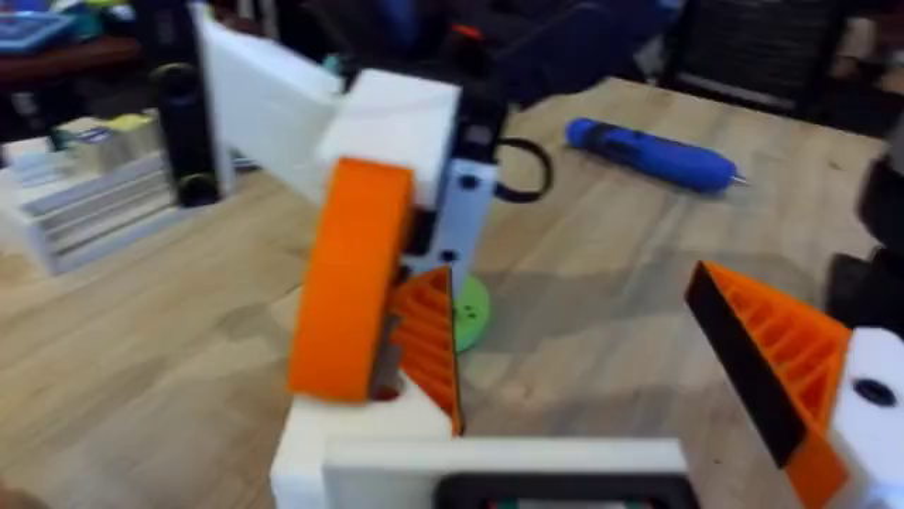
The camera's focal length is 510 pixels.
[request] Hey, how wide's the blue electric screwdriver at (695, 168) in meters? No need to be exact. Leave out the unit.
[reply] 0.04
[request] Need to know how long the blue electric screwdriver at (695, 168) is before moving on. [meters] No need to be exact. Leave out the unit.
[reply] 0.22
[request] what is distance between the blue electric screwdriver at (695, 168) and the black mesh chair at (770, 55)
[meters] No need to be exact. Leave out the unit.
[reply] 1.20
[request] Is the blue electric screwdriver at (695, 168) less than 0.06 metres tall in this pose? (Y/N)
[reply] Y
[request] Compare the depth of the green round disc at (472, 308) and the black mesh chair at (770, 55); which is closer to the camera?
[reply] green round disc
